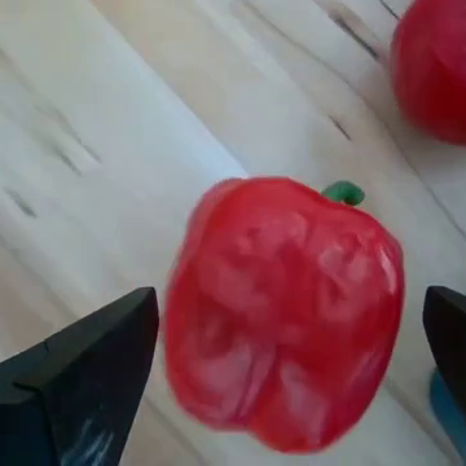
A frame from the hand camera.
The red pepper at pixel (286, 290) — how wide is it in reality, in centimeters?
About 7 cm, judging by the image.

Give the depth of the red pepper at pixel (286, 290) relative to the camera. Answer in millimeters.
That's 112 mm.

